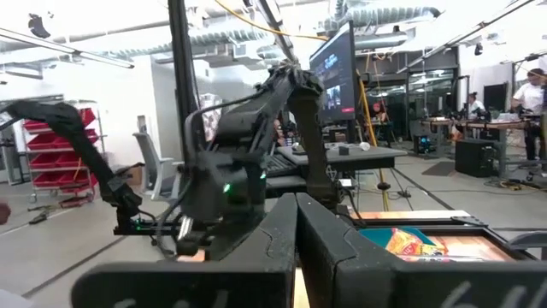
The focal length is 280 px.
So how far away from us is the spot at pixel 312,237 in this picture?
The spot at pixel 312,237 appears at a camera distance of 8 cm.
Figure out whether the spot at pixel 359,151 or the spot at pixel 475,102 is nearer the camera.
Depth-wise, of the spot at pixel 475,102 and the spot at pixel 359,151, the nearer is the spot at pixel 359,151.
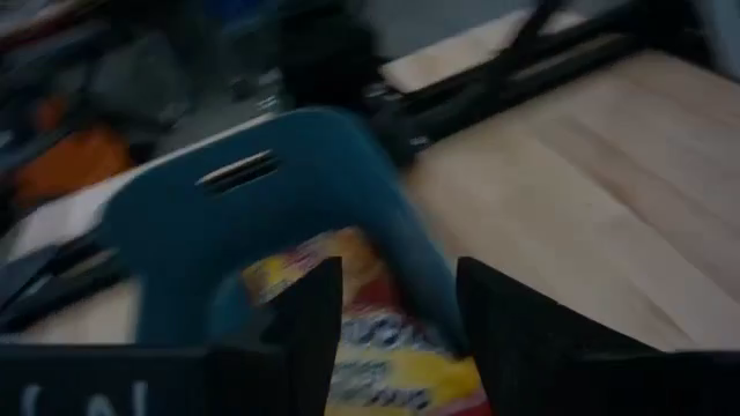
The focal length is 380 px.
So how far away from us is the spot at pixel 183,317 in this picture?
The spot at pixel 183,317 appears at a camera distance of 26 cm.
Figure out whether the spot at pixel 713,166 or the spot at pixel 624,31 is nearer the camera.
Depth-wise, of the spot at pixel 624,31 and the spot at pixel 713,166, the nearer is the spot at pixel 713,166.
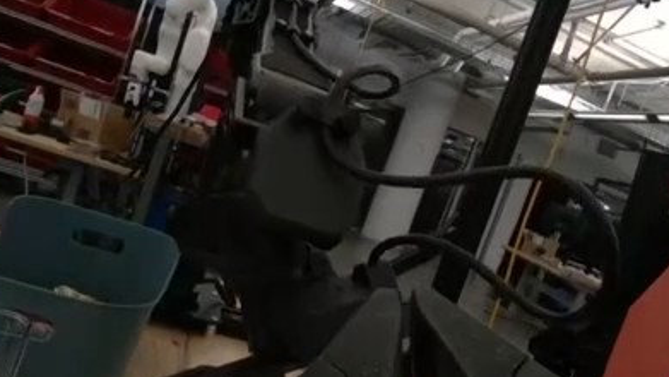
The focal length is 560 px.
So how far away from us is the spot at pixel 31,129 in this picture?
The spot at pixel 31,129 appears at a camera distance of 267 cm.
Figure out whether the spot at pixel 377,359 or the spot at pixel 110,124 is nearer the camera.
Depth-wise, of the spot at pixel 110,124 and the spot at pixel 377,359, the nearer is the spot at pixel 377,359.
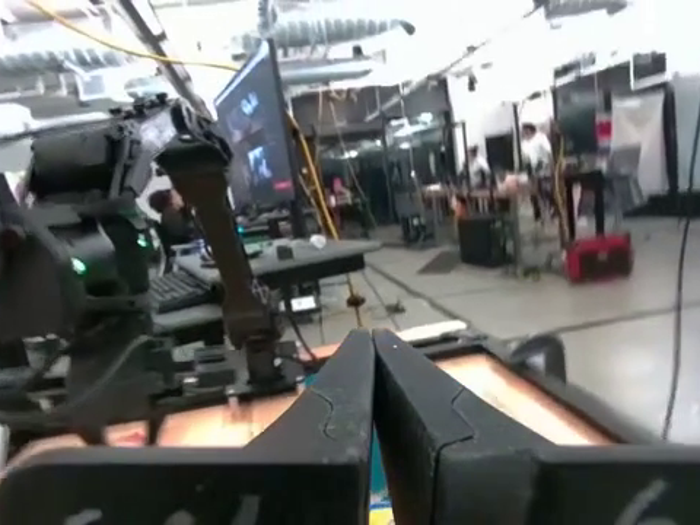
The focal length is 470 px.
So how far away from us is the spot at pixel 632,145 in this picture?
The spot at pixel 632,145 appears at a camera distance of 435 cm.
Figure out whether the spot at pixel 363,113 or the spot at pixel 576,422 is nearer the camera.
Depth-wise, of the spot at pixel 576,422 and the spot at pixel 363,113, the nearer is the spot at pixel 576,422.
